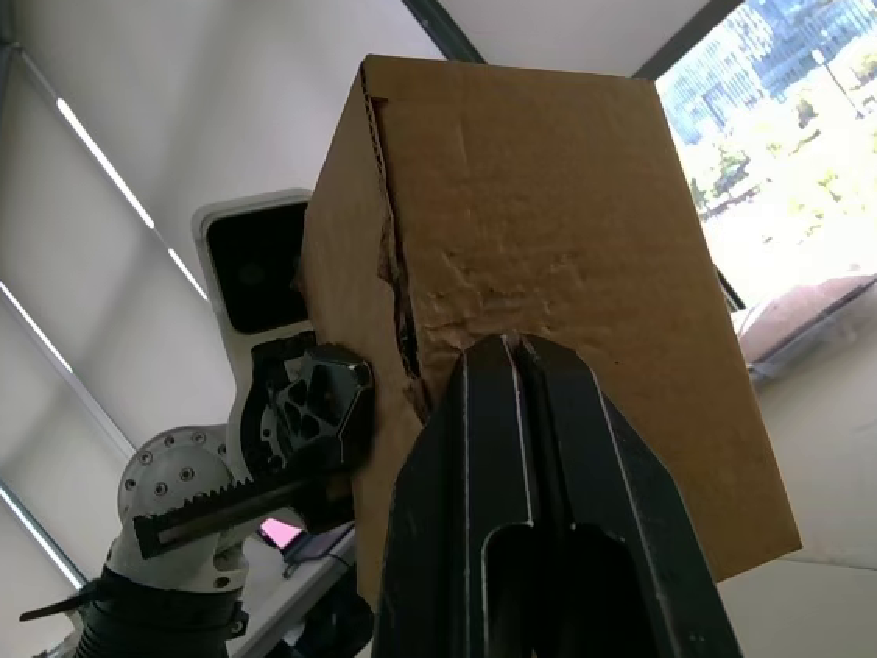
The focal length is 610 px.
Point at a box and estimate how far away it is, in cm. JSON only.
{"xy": [491, 200], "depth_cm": 11.2}
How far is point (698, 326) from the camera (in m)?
0.123
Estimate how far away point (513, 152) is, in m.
0.116
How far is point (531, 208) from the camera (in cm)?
11.4
